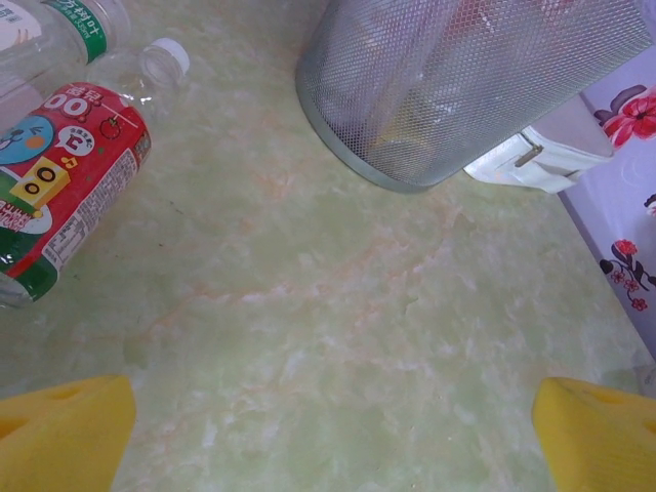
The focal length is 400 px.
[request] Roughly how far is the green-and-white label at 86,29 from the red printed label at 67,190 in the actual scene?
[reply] 13.2 cm
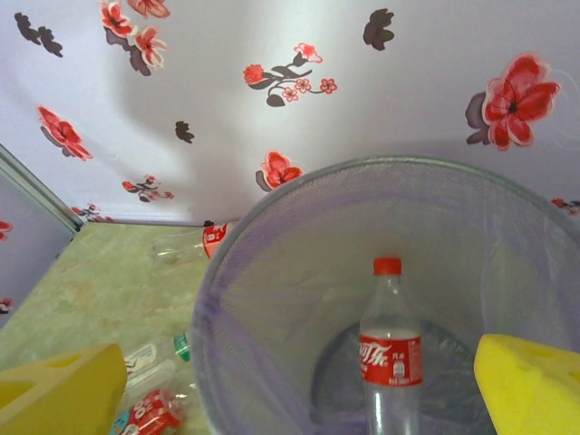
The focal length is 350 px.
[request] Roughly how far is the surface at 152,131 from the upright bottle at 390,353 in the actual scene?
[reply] 48.9 cm
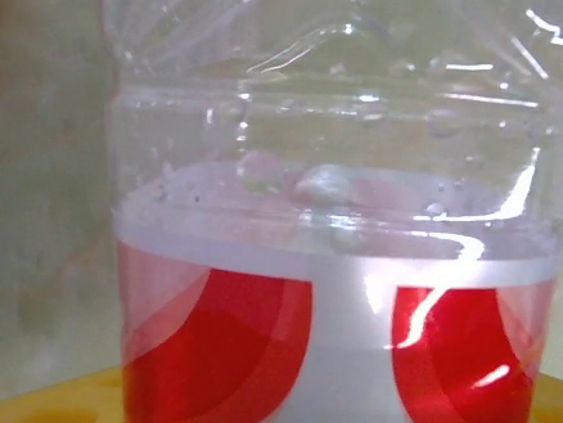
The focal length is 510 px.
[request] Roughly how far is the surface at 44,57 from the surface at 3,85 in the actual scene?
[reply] 1.9 cm
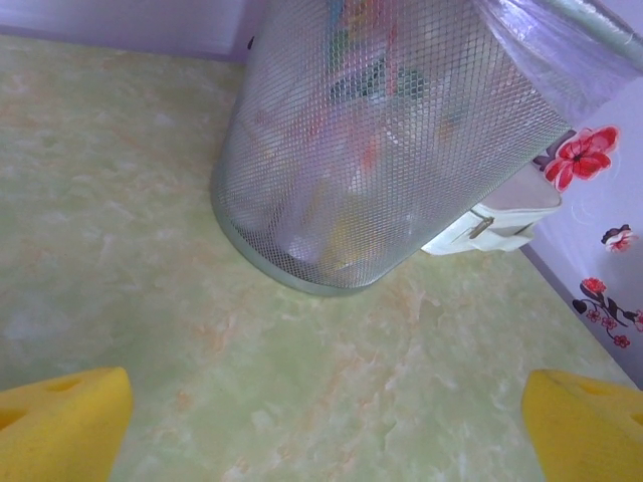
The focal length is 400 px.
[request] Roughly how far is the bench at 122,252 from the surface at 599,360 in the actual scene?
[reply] 61.0 cm
